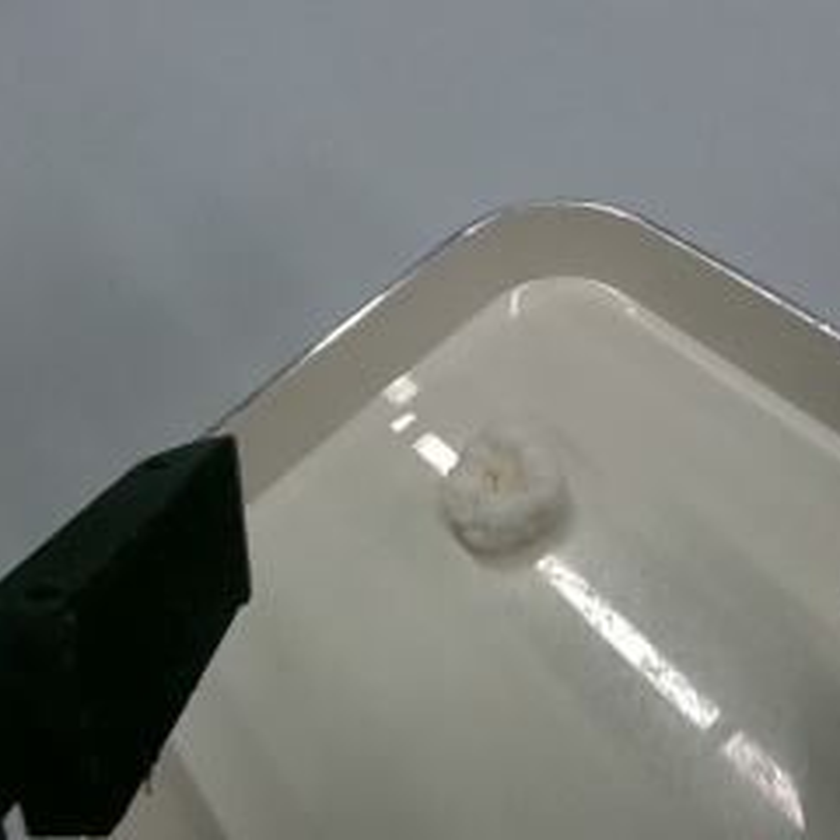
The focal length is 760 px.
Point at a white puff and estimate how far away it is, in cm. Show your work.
Position in the image: (505, 495)
Opposite edges: (448, 518), (554, 457)
Size in the image = sqrt((554 - 448)^2 + (518 - 457)^2) = 122 px
Actual size: about 2.3 cm
Depth = focal length * actual size / size in the image = 760 * 2.3 / 122 = 14.3 cm
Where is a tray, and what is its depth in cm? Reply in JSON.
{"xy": [642, 680], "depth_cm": 12.9}
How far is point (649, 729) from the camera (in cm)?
12.4
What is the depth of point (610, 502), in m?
0.147
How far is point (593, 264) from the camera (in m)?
0.172
